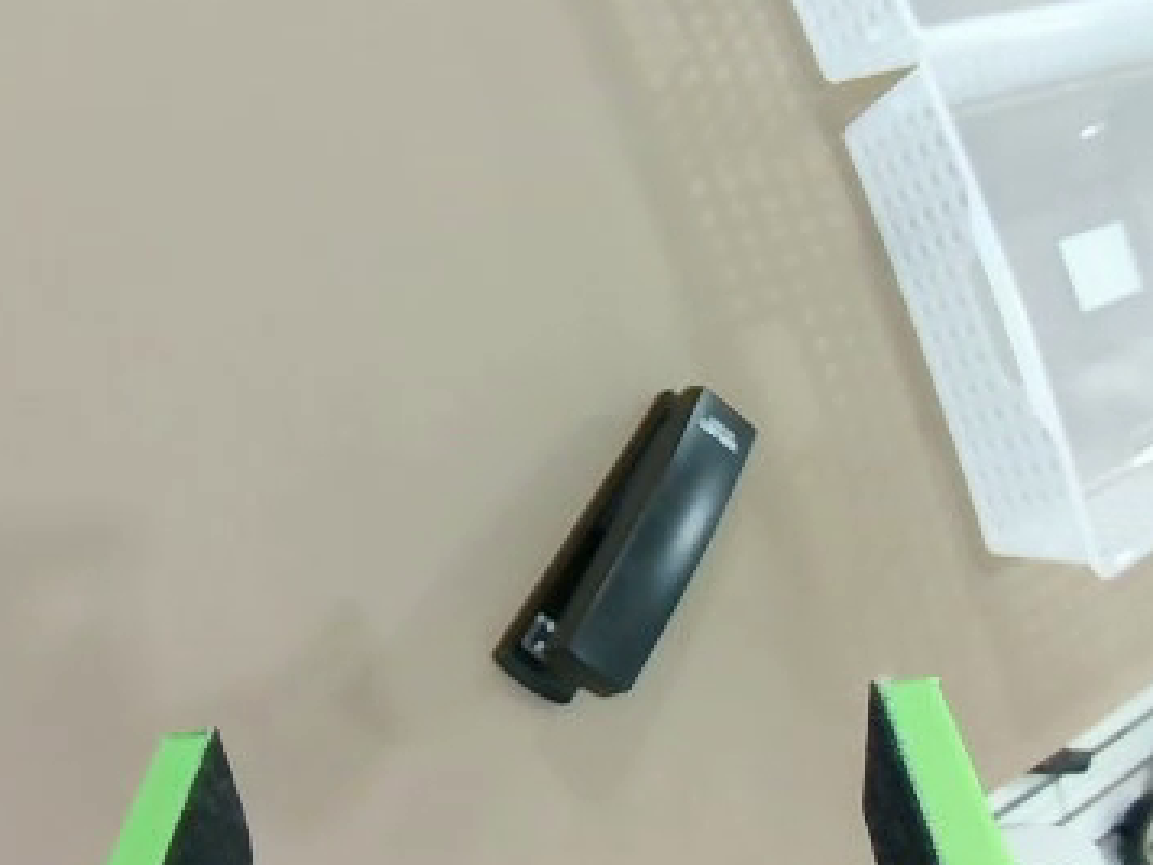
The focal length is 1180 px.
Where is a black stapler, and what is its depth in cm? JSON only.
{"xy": [584, 633], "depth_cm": 36.5}
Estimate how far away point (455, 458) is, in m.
0.414
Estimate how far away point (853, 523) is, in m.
0.451
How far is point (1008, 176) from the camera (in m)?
0.496
